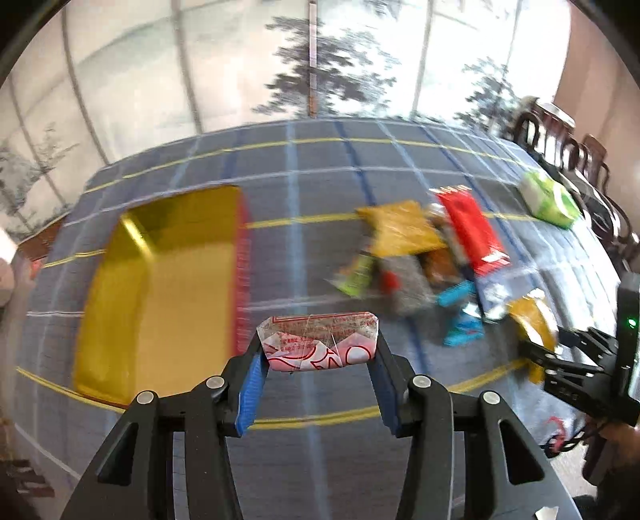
depth to the small red-and-white wrapped candy at pixel (320, 343): 10 centimeters
depth to the gold toffee tin at pixel (159, 280): 24 centimeters
depth to point (495, 403): 6 centimeters
depth to point (508, 155): 46 centimeters
depth to point (213, 372): 19 centimeters
depth to point (496, 336): 20 centimeters
estimated 3D distance, the gold toffee tin at pixel (159, 280) to the small red-and-white wrapped candy at pixel (320, 343): 24 centimeters
depth reading for point (334, 90): 78 centimeters
